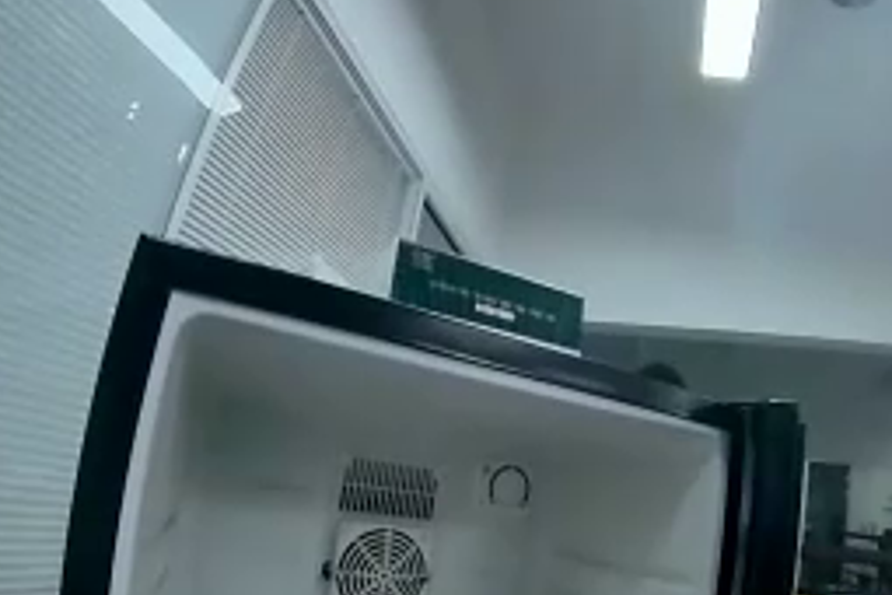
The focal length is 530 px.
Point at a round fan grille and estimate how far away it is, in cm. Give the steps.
Pixel: (383, 565)
Opposite edges: (337, 575), (428, 575)
Apparent span = 428 - 337 = 91 px
Real span ≈ 8.0 cm
Depth = focal length · real span / apparent span = 530 · 8.0 / 91 = 46.6 cm
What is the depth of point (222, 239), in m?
1.171
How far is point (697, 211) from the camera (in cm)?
278.8
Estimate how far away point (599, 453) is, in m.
0.439
